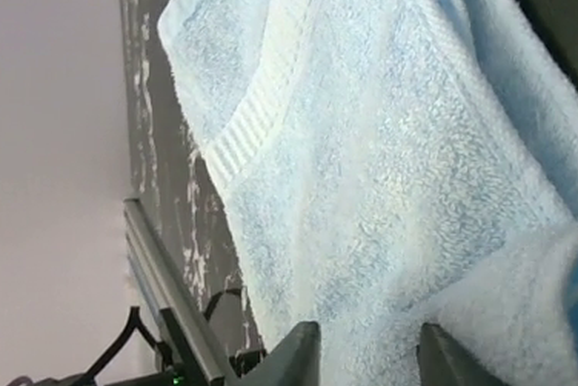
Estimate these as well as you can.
**Question:** Does the blue towel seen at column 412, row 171 lie on the left-hand or right-hand side of the gripper?
1. left
2. right
**Answer:** 2.

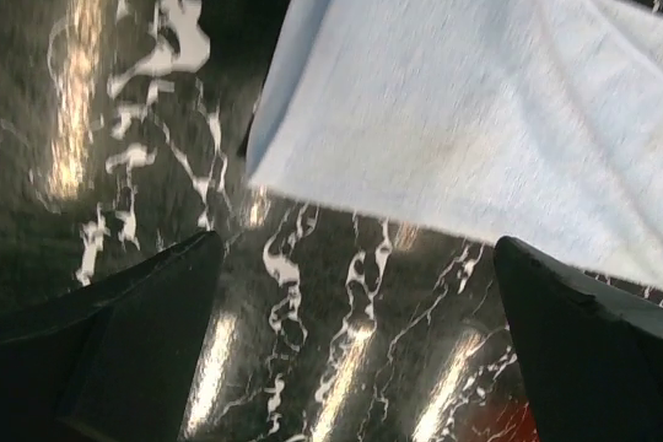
**Question:** Does the towel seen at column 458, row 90 lie on the left-hand or right-hand side of the gripper?
1. right
2. left
**Answer:** 1.

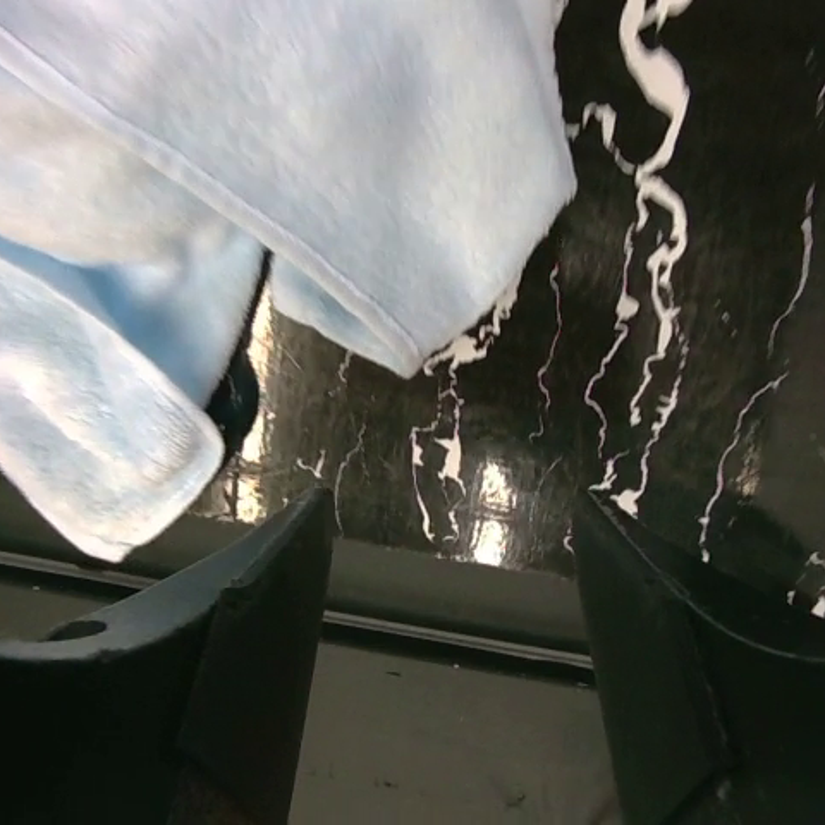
**Question:** Does the towel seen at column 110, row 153 lie on the left-hand or right-hand side of the gripper?
1. left
2. right
**Answer:** 1.

